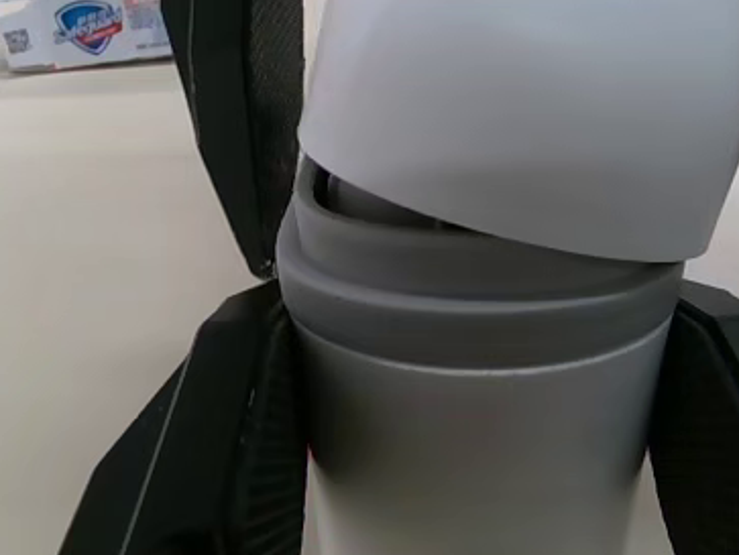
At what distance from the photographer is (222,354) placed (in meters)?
0.076

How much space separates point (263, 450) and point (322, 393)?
15 millimetres

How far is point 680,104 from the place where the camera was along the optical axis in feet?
0.216

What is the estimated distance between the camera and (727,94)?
66mm

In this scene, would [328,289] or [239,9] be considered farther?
[239,9]

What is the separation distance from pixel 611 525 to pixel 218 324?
0.049m

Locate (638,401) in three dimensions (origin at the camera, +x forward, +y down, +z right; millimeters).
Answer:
(79, 12, 27)

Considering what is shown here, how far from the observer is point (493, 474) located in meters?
0.078

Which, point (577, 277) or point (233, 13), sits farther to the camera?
point (233, 13)

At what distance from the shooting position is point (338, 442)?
0.084 metres

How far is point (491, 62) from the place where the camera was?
6.5 cm

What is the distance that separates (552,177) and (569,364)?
0.017 m

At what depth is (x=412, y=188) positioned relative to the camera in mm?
68

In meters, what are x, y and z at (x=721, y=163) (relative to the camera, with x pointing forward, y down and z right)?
(0.072, -0.010, 0.032)

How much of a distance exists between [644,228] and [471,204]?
0.051 feet

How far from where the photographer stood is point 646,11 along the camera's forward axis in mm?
63

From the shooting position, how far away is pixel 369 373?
0.075 m

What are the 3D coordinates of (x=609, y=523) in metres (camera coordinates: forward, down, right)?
(0.088, 0.027, 0.027)

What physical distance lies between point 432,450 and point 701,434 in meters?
0.025

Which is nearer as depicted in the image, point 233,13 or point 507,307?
point 507,307

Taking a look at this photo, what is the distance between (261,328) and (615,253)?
0.035m
